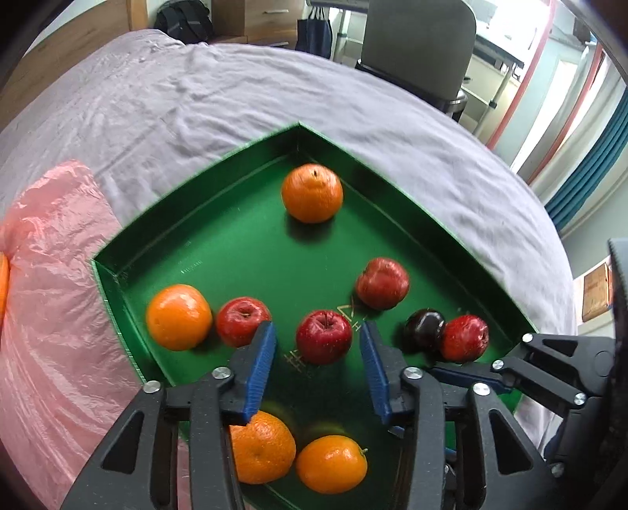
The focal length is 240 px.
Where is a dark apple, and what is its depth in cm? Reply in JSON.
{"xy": [424, 328], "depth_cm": 13.7}
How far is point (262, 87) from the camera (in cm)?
28.4
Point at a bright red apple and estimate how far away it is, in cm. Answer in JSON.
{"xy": [465, 338], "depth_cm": 12.5}
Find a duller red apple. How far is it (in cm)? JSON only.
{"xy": [383, 283], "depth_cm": 14.0}
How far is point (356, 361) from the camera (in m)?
0.144
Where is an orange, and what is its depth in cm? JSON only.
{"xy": [312, 193], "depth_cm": 15.9}
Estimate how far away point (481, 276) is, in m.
0.154
